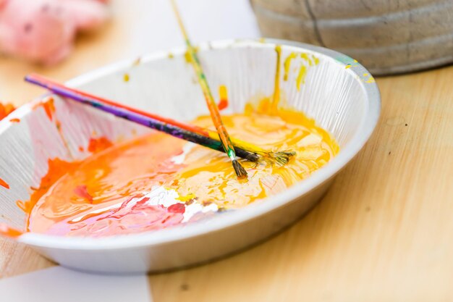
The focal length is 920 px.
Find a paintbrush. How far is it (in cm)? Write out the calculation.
Pixel: (192, 128)
Opposite edges: (25, 78), (288, 161)
Span in pixels = sqrt((288 - 25)^2 + (161 - 78)^2) = 276 px
Actual span: about 16.6 cm
Depth = focal length * actual span / span in pixels = 920 * 16.6 / 276 = 55.3 cm
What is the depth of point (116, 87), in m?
0.62
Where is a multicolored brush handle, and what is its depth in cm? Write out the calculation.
Pixel: (145, 119)
Opposite edges: (25, 78), (257, 158)
Span in pixels = sqrt((257 - 25)^2 + (158 - 78)^2) = 245 px
Actual span: about 15.2 cm
Depth = focal length * actual span / span in pixels = 920 * 15.2 / 245 = 57.1 cm
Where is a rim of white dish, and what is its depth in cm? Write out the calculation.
Pixel: (229, 215)
Opposite edges: (20, 241), (376, 90)
Span in pixels = sqrt((376 - 20)^2 + (241 - 90)^2) = 387 px
Actual span: about 19.2 cm
Depth = focal length * actual span / span in pixels = 920 * 19.2 / 387 = 45.6 cm
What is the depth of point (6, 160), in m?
0.55
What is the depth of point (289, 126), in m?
0.58
